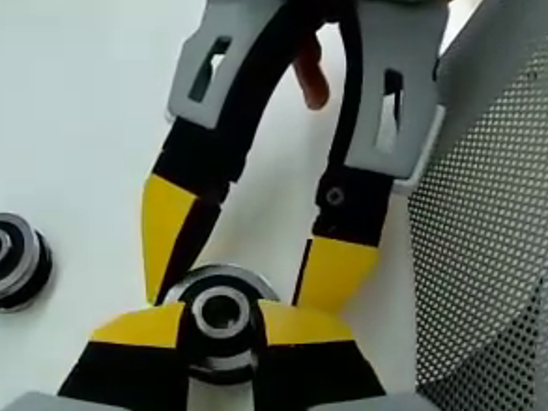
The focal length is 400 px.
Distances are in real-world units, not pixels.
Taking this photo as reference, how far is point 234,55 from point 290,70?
0.134m

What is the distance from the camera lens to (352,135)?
127 millimetres

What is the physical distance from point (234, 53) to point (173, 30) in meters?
0.188

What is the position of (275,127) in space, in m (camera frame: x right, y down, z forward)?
(0.001, -0.043, 0.218)

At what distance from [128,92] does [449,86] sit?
0.649ft

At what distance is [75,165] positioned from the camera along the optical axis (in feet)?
0.625

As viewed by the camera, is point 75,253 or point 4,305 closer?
point 4,305

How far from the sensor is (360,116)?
0.125 meters

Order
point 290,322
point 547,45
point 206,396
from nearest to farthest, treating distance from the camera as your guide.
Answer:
point 290,322, point 206,396, point 547,45

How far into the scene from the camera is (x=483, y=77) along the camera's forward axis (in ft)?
0.619

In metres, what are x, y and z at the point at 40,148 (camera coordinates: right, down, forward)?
(-0.132, -0.028, 0.196)

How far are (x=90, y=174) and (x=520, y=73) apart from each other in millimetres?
230

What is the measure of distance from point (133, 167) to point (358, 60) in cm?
12.4

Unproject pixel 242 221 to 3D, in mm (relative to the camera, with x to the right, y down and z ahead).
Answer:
(-14, 7, 179)

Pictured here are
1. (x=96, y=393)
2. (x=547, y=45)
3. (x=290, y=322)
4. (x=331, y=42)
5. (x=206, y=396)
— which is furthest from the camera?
(x=331, y=42)

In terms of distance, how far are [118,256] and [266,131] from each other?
10.5 cm

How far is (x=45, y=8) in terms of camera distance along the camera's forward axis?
12.30 inches

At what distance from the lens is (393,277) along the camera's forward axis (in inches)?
6.55

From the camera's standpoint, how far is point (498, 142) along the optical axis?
0.587 feet

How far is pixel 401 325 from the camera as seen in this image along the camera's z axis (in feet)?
0.498

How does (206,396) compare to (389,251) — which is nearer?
(206,396)

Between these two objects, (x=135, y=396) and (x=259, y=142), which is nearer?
(x=135, y=396)

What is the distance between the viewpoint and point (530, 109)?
0.163 meters
